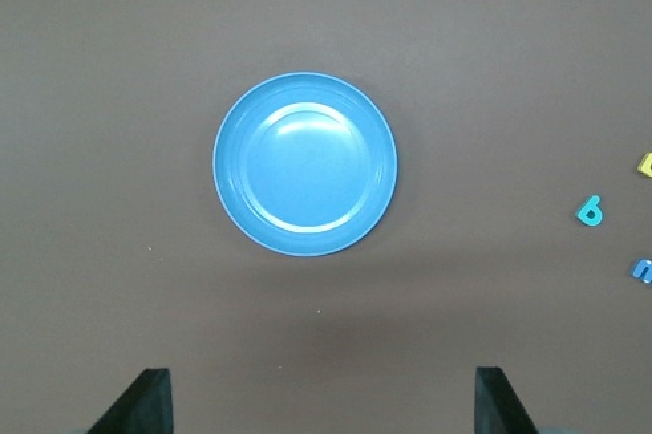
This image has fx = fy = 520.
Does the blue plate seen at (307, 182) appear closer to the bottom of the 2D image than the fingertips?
no
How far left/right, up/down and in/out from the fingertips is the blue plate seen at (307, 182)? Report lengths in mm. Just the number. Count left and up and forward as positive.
[46, 29, 409]
